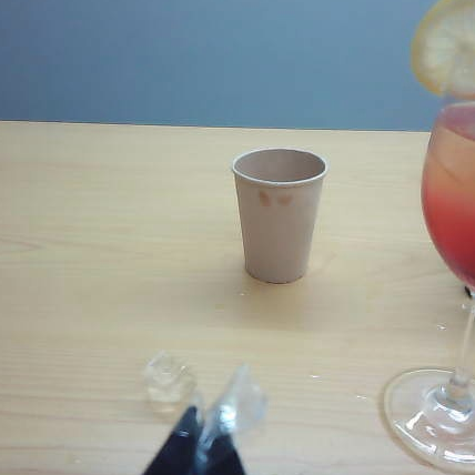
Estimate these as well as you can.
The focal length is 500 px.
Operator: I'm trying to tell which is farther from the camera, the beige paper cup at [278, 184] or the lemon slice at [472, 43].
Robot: It would be the beige paper cup.
